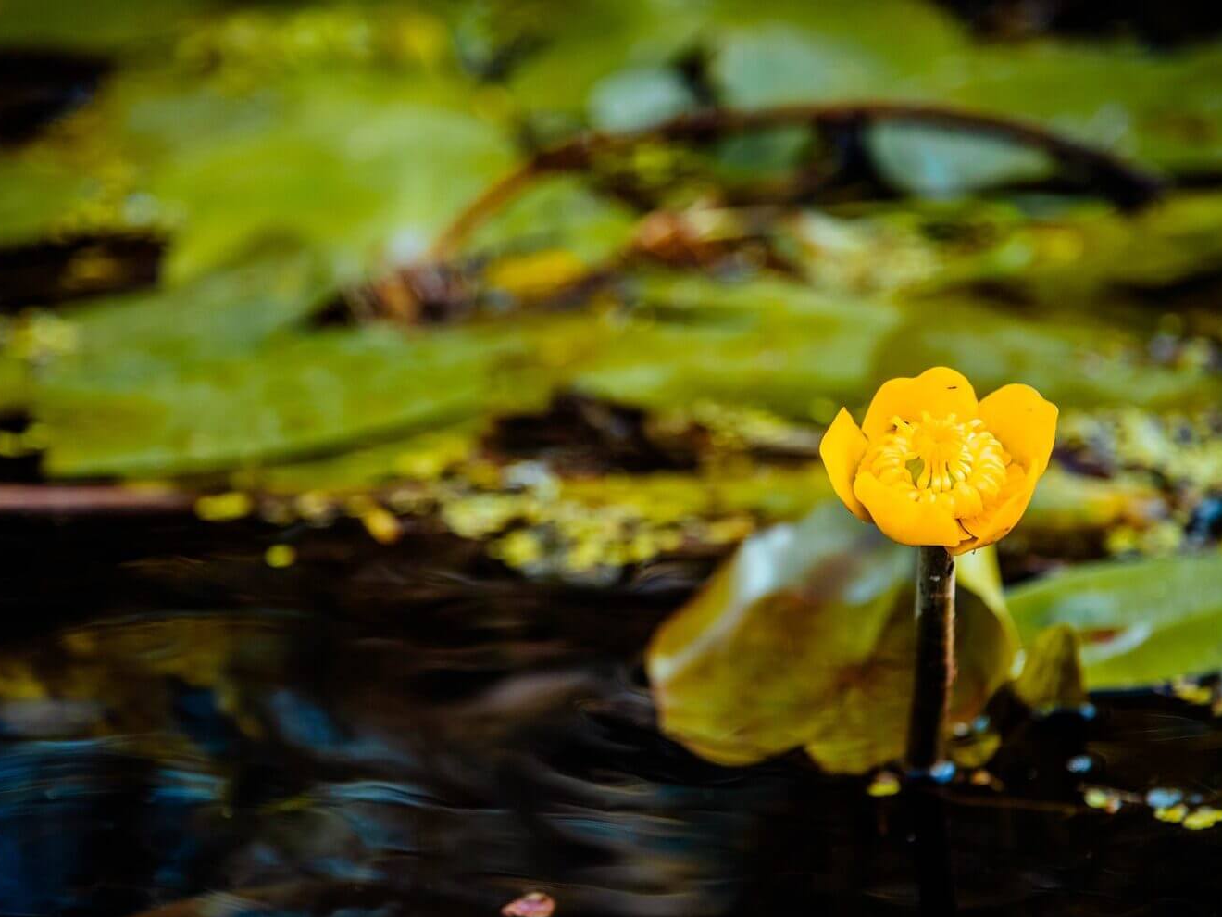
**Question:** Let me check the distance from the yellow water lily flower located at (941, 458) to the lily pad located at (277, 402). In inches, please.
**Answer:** 12.4in

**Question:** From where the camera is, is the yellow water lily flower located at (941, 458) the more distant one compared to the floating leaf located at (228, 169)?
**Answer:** No

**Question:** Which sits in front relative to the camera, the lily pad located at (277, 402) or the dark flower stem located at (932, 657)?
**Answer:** The dark flower stem

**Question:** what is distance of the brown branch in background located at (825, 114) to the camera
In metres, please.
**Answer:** 0.753m

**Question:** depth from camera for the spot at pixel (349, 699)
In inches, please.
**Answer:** 20.3in

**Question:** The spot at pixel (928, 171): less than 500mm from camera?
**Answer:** No

